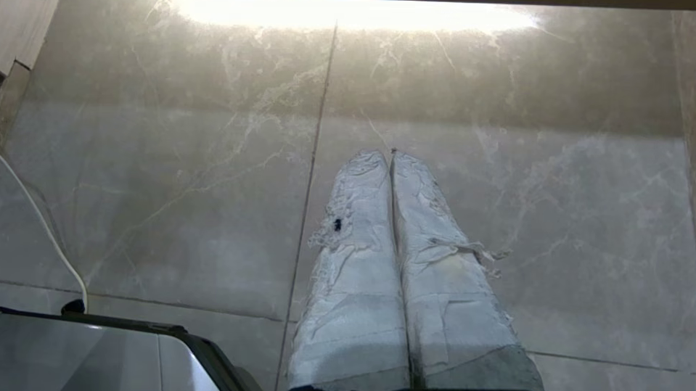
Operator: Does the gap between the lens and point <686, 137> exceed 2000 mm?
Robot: No
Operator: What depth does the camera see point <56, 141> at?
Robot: About 810 mm
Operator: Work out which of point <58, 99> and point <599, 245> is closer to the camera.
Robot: Point <599, 245>
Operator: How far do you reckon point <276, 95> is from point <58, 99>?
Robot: About 403 mm
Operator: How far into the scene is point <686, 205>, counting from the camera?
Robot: About 657 mm
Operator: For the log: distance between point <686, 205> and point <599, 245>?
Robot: About 139 mm
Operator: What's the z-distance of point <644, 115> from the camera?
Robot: About 713 mm
